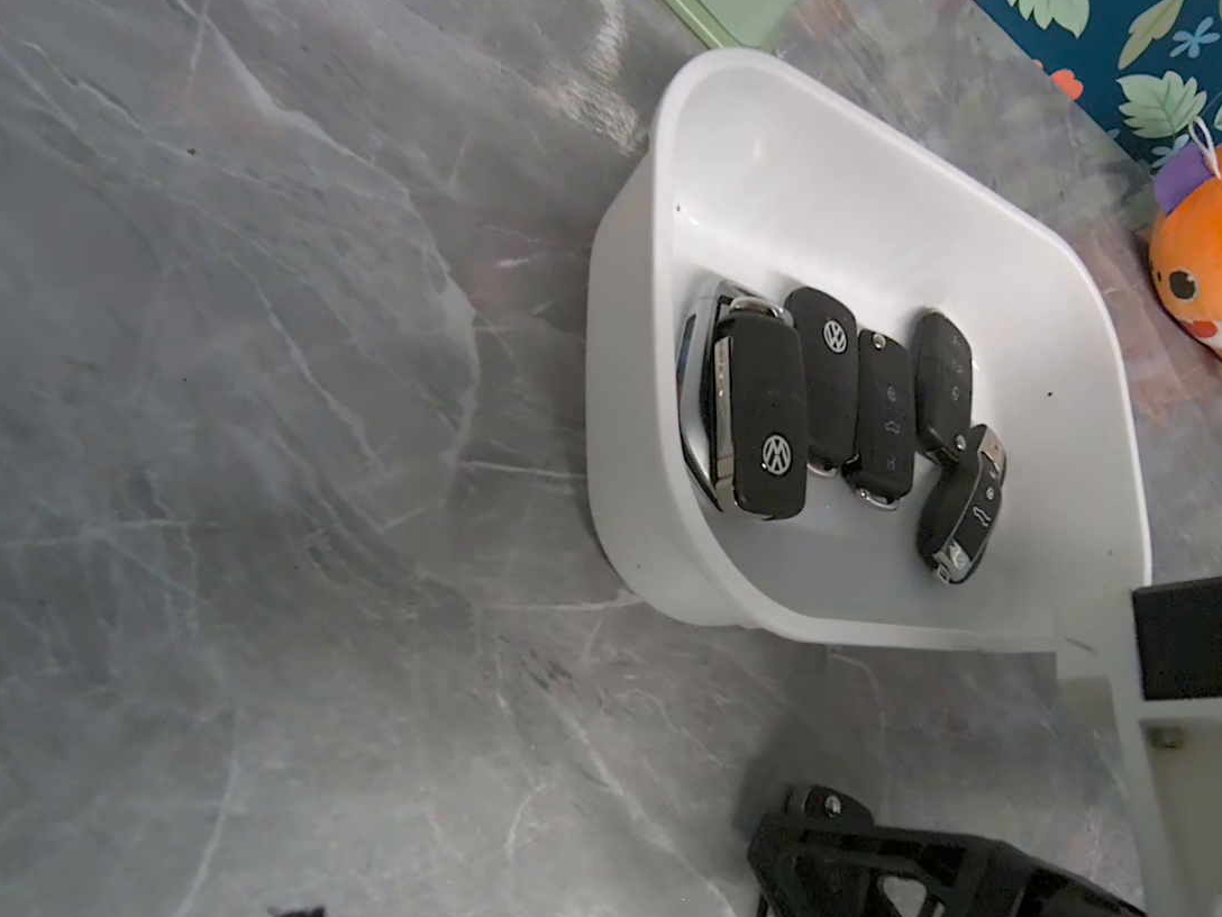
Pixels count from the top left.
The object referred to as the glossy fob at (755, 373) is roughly 0.072 metres long.
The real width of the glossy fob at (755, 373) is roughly 0.034 metres.
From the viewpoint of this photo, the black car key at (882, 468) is 0.290 metres away.
